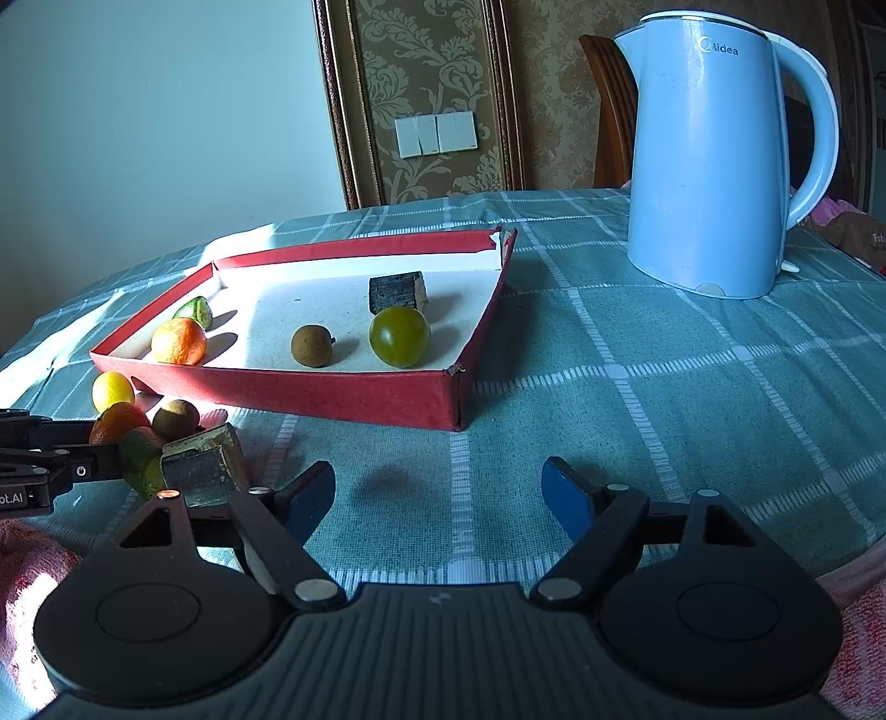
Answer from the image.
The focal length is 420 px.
Prompt: Sorting the dark green tomato at (398, 331) and the tall pale-blue electric kettle at (715, 208) by pixel row counted from the top, smallest first, which ends up first in the list: the dark green tomato at (398, 331) or the tall pale-blue electric kettle at (715, 208)?
Response: The tall pale-blue electric kettle

Prompt: Would the horizontal pixel coordinate of the centre be smaller than that of the tall pale-blue electric kettle at (715, 208)?
Response: Yes

Prompt: For the yellowish fruit at (112, 388) to have a larger x coordinate than the dark green tomato at (398, 331), which way must the x-axis increase across the image: left or right?
Response: Left

Prompt: If the yellowish fruit at (112, 388) were mistakenly moved to exactly where the tall pale-blue electric kettle at (715, 208) is, would it shift to the left or right?
Response: Right

Prompt: Ranked by vertical place in the image, with rank 1 nearest the top edge, which of the yellowish fruit at (112, 388) or the tall pale-blue electric kettle at (715, 208) has the lower-numbered rank?
Response: The tall pale-blue electric kettle

